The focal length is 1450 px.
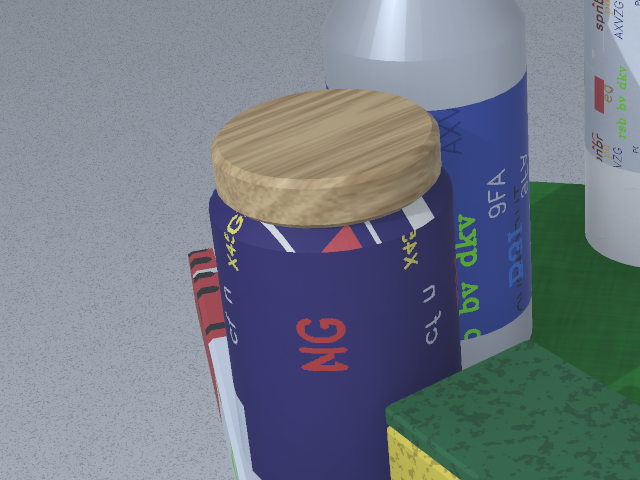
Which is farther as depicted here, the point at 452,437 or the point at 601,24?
the point at 601,24

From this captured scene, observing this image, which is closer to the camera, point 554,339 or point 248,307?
point 248,307

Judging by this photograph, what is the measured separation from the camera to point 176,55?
261.2 cm

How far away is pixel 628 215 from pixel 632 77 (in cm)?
5.6

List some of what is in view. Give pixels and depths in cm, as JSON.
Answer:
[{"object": "jar", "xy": [332, 275], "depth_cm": 40.0}]

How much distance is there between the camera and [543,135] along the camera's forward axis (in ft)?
7.14

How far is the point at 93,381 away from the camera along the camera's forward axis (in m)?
1.70

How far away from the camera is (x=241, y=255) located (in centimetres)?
40.9

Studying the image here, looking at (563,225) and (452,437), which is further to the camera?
(563,225)

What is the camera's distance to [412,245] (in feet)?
1.33

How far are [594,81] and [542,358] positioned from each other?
0.14 m

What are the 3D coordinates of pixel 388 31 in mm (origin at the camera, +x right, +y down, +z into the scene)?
(21, -64, 448)

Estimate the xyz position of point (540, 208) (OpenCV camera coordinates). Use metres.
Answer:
(0.092, -0.013, 0.605)

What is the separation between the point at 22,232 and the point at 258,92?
0.54 meters

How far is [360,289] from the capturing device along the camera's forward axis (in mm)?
403

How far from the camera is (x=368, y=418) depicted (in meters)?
0.42

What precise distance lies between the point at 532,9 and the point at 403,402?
2.31 meters

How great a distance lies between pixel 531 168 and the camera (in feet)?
6.83
